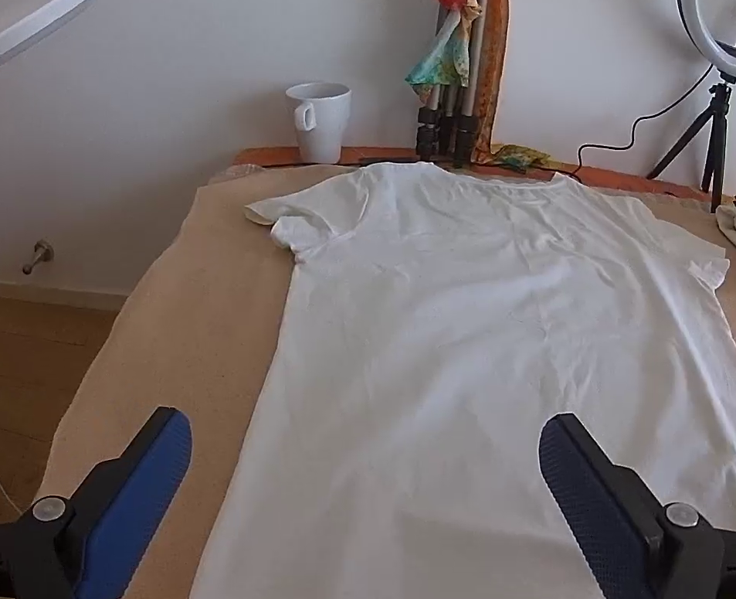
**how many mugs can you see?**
just one

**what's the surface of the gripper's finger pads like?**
they're covered in a fine, bumpy texture.

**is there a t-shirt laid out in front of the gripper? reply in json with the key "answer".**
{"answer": "yes"}

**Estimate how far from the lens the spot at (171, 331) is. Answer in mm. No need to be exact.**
344

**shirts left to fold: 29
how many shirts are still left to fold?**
29 shirts

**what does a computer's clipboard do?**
it temporarily holds things you copy or cut so you can paste them somewhere else.

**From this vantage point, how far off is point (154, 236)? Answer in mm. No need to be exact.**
759

